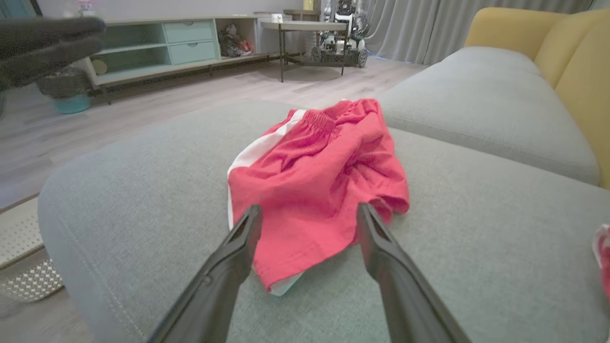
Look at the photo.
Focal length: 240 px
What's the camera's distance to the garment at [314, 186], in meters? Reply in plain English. It's roughly 0.220 metres from the lens.
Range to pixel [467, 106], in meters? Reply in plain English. 0.613 metres or so.
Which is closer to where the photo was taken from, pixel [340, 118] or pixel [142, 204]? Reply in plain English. That would be pixel [142, 204].
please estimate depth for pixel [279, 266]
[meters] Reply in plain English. It's 0.181 metres away.
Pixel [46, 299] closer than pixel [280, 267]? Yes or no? No.
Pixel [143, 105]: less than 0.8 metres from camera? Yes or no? No.
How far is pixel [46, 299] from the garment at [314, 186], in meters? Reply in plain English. I'd say 0.762 metres.
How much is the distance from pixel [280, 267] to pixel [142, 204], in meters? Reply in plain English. Best guess: 0.208 metres.
